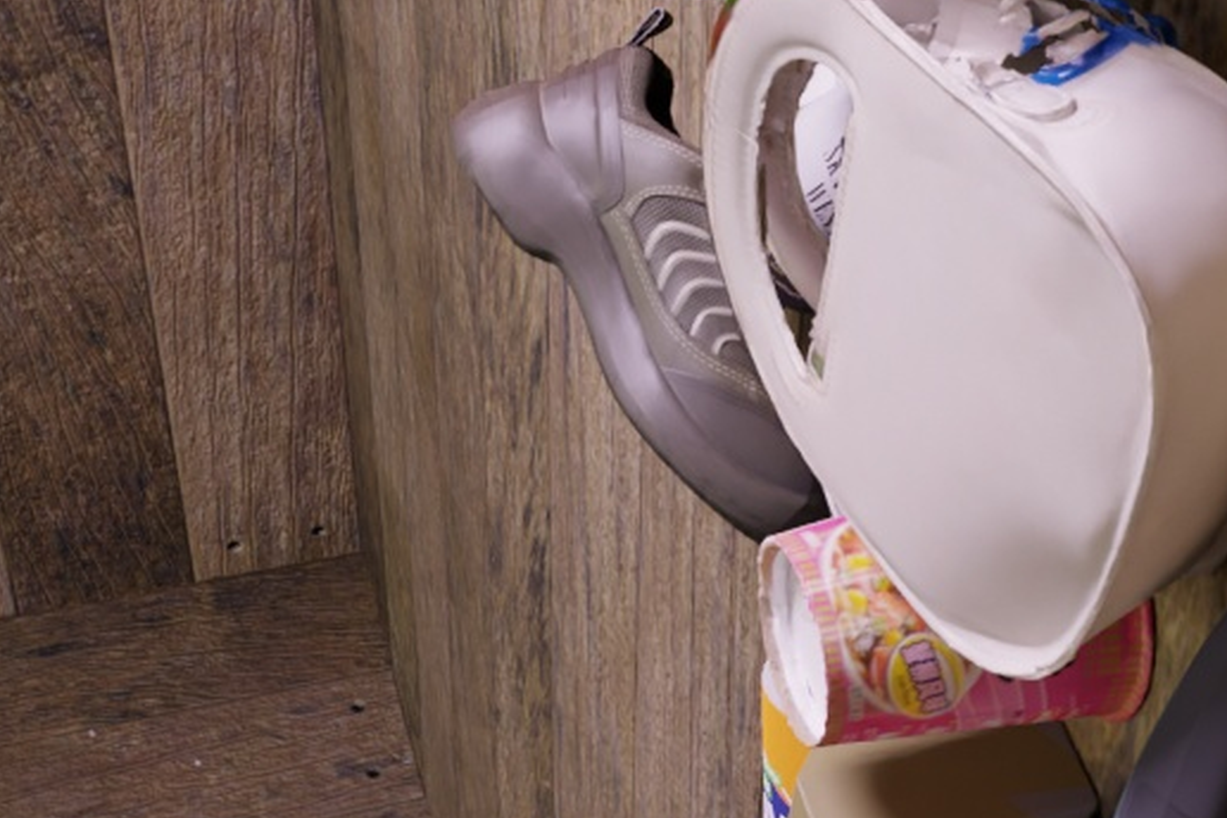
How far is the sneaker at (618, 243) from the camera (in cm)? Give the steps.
Edge pixels: (601, 53), (759, 540)
Actual size across the line of sight ≈ 22.0 cm
Apparent size = sqrt((759 - 601)^2 + (540 - 53)^2) = 512 px
Focal length ≈ 2180 px
Distance from the camera = focal length * actual size / apparent size = 2180 * 22.0 / 512 = 93.7 cm
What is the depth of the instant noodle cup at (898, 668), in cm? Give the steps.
Edge pixels: (763, 636), (1152, 618)
Actual size across the line of sight ≈ 12.9 cm
Apparent size = sqrt((1152 - 763)^2 + (636 - 618)^2) = 389 px
Distance from the camera = focal length * actual size / apparent size = 2180 * 12.9 / 389 = 72.3 cm
